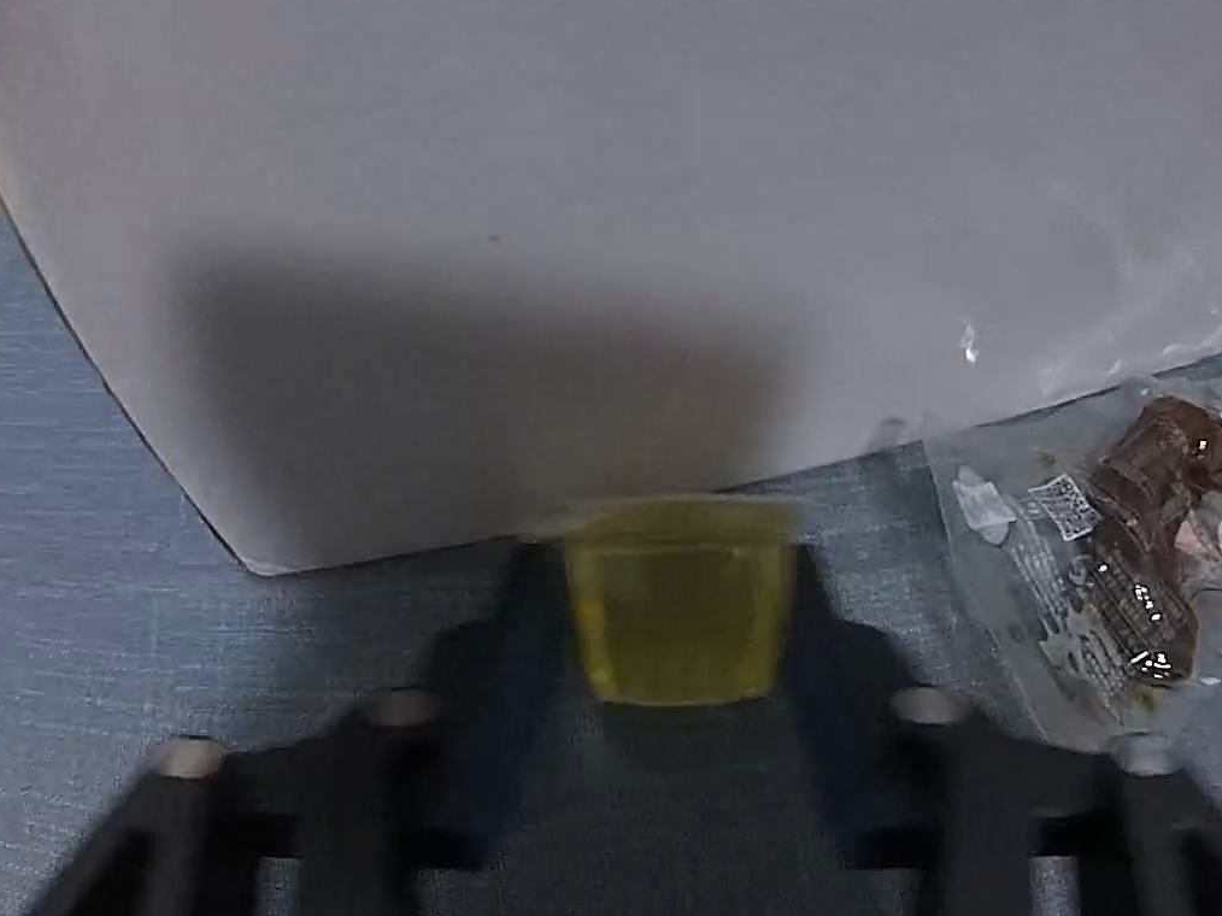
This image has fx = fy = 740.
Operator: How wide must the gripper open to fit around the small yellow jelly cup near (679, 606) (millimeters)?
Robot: About 33 mm.
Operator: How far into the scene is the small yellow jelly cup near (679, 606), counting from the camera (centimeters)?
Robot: About 10.7 cm.
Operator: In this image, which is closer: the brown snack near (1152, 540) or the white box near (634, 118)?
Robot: The white box.
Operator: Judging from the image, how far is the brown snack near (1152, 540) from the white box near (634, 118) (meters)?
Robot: About 0.148 m.
